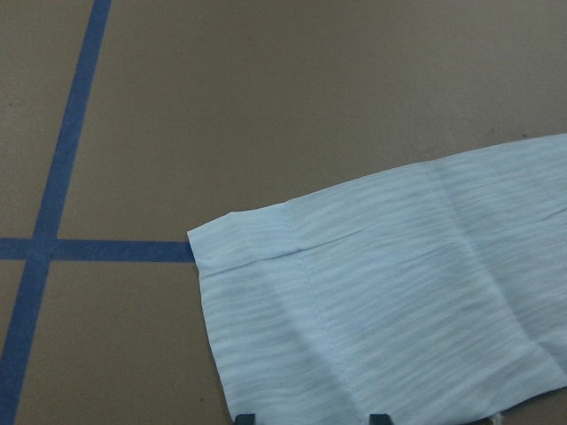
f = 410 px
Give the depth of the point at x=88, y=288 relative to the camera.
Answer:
Its depth is about 17.3 centimetres.
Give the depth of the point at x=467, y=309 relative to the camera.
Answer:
Its depth is about 19.1 centimetres.
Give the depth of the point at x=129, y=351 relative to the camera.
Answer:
Its depth is about 16.4 centimetres.
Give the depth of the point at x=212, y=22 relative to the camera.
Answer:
Its depth is about 25.7 centimetres.
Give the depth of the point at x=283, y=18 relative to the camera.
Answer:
Its depth is about 26.8 centimetres.
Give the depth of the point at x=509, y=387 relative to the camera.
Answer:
Its depth is about 17.8 centimetres.
